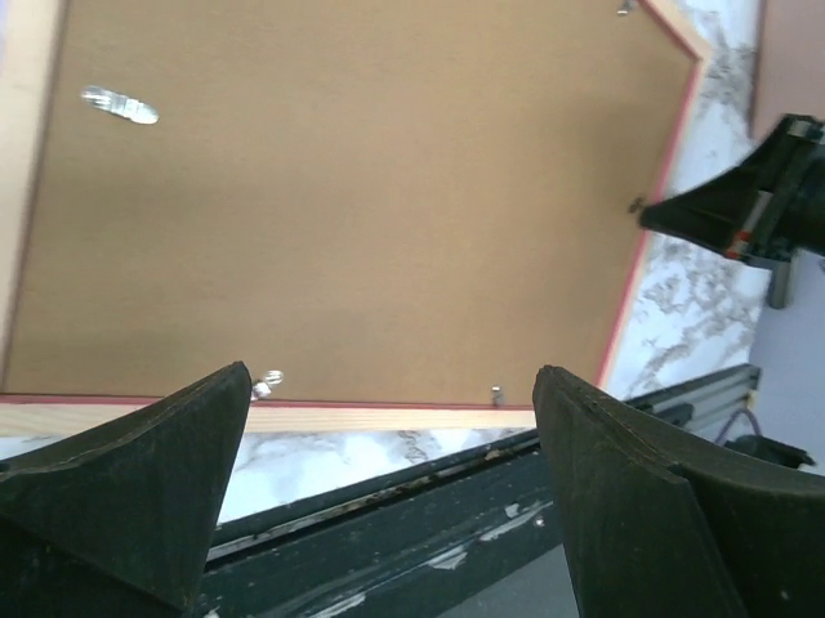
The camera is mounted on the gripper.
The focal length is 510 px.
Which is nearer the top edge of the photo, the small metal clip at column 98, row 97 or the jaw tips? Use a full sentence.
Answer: The small metal clip at column 98, row 97 is nearer the top of the photo than the jaw tips.
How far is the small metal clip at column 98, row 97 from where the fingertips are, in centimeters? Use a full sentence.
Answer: The gap between the jaw tips and the small metal clip at column 98, row 97 is about 16.4 centimeters.
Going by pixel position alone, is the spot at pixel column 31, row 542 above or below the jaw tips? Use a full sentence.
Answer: In the photo, the spot at pixel column 31, row 542 is below the jaw tips.
